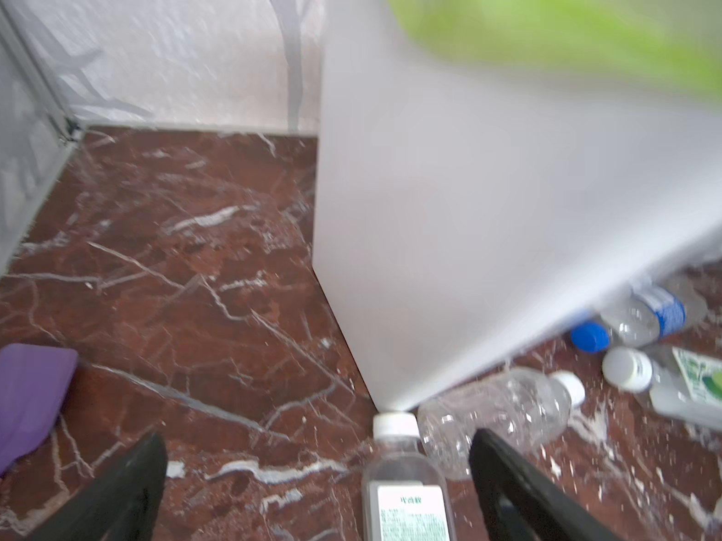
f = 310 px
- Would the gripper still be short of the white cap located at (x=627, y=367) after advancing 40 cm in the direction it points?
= No.
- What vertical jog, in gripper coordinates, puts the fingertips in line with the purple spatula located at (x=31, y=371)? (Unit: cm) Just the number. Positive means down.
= +11.5
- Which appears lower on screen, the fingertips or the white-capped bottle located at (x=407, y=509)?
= The white-capped bottle located at (x=407, y=509).
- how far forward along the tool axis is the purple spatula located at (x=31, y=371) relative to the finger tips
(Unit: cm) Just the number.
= 15.8
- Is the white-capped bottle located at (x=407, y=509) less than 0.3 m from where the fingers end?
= Yes.
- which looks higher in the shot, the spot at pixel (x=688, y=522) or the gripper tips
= The gripper tips.
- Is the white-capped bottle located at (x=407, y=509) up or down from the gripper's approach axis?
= down
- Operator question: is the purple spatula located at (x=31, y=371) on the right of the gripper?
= No.
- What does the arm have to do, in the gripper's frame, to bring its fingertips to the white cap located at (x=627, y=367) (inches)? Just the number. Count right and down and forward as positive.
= (+12.9, +5.5, +7.2)
